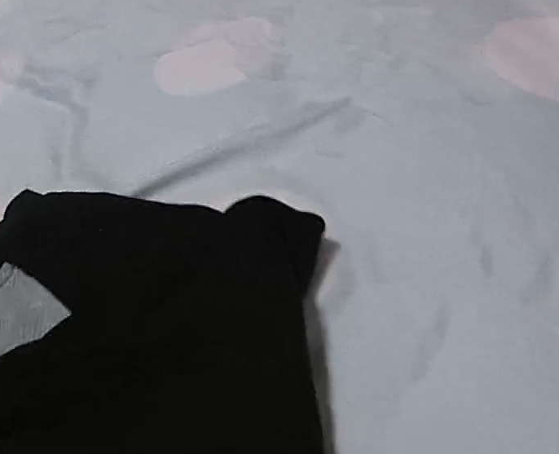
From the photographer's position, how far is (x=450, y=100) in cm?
27.4

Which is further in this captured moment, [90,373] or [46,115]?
[46,115]

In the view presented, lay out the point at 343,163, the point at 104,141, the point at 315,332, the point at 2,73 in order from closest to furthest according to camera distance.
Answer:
the point at 315,332 < the point at 343,163 < the point at 104,141 < the point at 2,73

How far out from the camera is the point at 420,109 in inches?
10.78

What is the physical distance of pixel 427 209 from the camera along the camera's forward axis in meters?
0.240

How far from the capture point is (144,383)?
0.215 metres

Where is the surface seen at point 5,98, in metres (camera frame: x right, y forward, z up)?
(-0.180, 0.379, 0.094)

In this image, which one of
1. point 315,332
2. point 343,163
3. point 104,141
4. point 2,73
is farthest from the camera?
point 2,73

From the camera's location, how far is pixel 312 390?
0.197m

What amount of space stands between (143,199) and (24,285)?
0.068m

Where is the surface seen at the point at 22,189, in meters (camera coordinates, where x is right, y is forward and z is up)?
(-0.138, 0.313, 0.025)

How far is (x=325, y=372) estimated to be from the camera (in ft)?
0.681

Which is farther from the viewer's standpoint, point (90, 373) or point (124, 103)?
point (124, 103)

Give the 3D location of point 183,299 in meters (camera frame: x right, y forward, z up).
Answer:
(-0.037, 0.232, -0.028)

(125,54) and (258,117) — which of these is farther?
(125,54)

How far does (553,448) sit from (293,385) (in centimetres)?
9.0

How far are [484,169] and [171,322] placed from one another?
141 mm

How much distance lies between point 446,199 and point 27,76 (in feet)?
0.965

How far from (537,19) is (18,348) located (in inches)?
12.01

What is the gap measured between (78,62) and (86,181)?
4.73 inches

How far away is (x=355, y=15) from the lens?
1.086ft

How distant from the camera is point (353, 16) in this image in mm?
330

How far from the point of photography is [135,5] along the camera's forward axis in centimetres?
40.5
